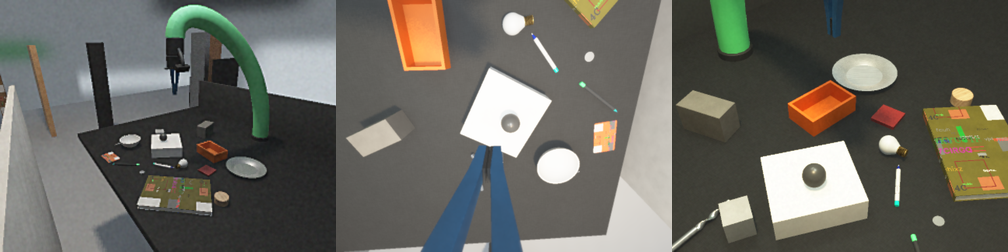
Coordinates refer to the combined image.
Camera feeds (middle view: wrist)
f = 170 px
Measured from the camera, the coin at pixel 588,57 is 360 mm away.
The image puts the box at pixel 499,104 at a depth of 349 mm.
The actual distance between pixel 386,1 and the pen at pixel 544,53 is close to 317 mm.
